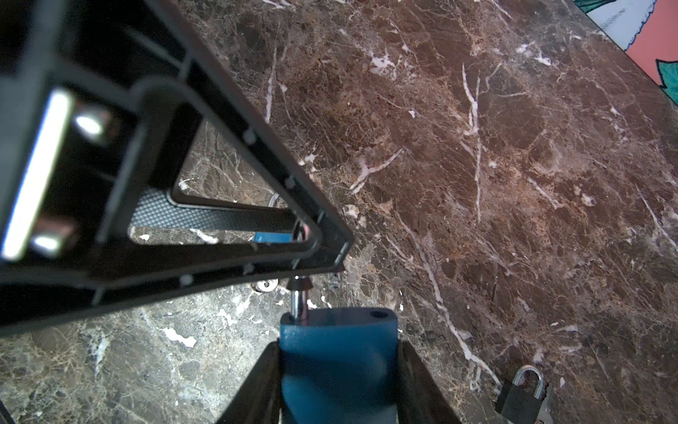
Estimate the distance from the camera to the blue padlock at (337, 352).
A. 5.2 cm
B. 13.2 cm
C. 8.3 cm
C. 8.3 cm

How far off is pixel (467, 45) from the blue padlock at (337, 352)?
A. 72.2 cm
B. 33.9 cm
B. 33.9 cm

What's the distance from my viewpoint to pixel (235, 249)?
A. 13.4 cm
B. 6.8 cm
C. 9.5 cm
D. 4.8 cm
B. 6.8 cm

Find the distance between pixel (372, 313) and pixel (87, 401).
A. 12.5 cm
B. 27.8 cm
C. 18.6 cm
B. 27.8 cm

